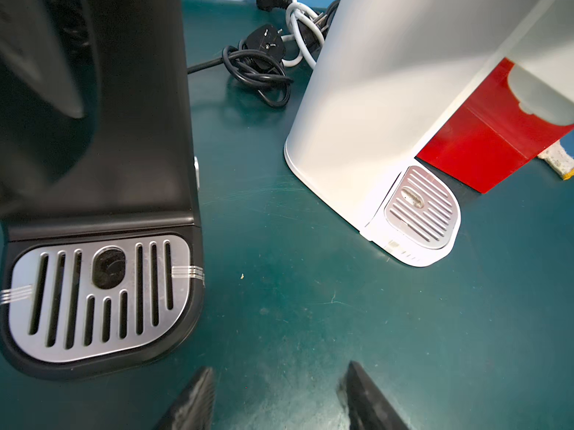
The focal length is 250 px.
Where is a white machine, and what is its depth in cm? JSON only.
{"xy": [416, 44], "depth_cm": 13.6}
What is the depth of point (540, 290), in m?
0.268
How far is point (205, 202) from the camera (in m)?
0.215
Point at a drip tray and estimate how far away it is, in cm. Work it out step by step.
Location: (97, 297)
Edges: (95, 241), (105, 355)
Span in pixels = √((105 - 95)² + (355 - 241)²) = 114 px
True span ≈ 6.7 cm
Depth = focal length × true span / span in pixels = 250 × 6.7 / 114 = 14.7 cm
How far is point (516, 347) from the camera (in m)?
0.229
